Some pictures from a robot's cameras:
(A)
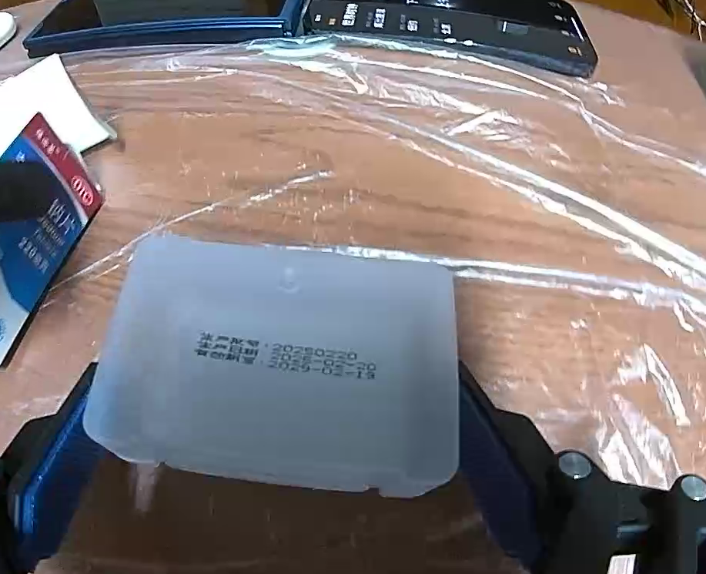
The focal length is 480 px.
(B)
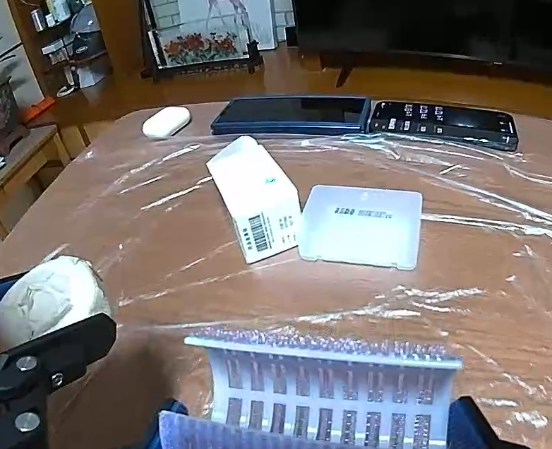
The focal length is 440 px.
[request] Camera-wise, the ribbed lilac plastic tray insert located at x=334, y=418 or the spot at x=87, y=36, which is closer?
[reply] ribbed lilac plastic tray insert located at x=334, y=418
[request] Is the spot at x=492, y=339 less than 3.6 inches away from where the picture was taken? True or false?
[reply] False
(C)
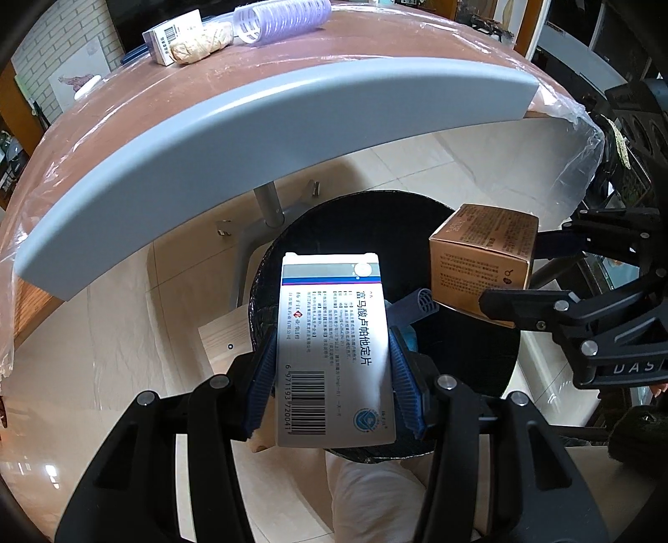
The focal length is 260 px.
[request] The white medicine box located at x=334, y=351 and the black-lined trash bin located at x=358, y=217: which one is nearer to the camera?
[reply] white medicine box
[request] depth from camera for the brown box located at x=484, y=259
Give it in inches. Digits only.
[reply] 4
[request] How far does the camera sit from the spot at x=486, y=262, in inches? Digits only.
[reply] 4
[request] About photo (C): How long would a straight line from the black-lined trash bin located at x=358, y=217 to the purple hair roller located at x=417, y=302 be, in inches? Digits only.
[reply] 5
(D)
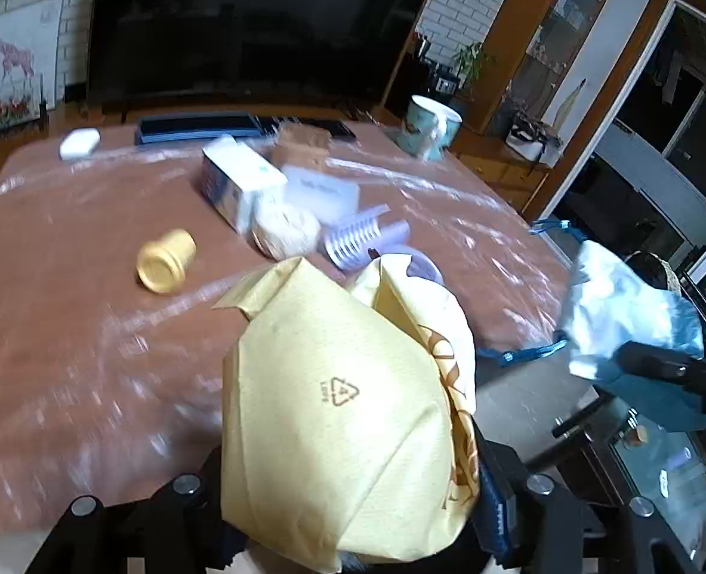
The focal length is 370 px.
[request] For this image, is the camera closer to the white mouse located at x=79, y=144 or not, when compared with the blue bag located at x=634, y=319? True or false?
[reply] False
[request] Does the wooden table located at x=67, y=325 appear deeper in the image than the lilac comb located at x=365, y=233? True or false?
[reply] False
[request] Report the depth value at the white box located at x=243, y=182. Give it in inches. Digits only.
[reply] 11
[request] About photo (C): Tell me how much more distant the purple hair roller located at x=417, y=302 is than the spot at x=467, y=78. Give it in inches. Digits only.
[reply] 9
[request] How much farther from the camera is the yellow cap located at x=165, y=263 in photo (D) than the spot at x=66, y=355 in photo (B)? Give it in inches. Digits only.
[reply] 4
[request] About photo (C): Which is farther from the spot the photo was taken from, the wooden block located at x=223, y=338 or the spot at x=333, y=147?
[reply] wooden block located at x=223, y=338
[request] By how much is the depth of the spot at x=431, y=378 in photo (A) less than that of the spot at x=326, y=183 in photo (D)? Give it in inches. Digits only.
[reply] 10
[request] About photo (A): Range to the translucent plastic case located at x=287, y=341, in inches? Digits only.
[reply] 4
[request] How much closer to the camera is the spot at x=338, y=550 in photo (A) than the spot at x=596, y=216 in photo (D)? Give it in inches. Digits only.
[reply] 108
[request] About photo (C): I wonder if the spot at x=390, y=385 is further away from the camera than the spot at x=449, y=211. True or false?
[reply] False
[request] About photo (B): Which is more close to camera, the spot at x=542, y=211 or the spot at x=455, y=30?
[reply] spot at x=542, y=211
